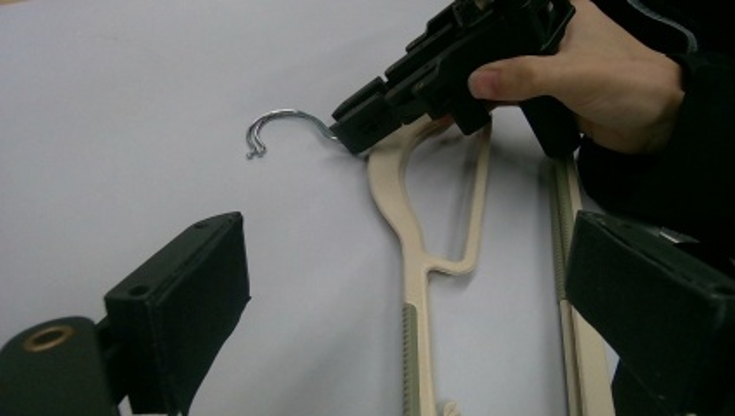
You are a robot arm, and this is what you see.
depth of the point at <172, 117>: 9.6 inches.
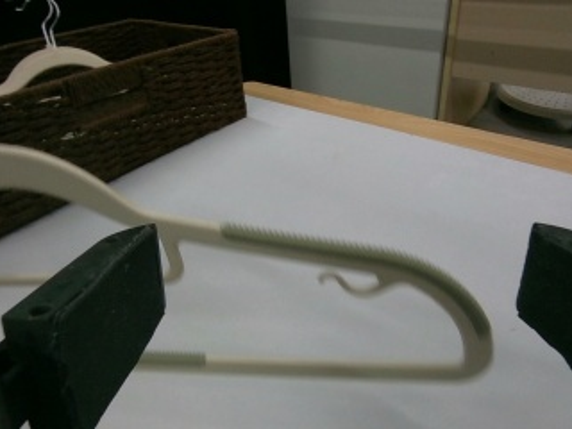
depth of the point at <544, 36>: 45.8 inches.
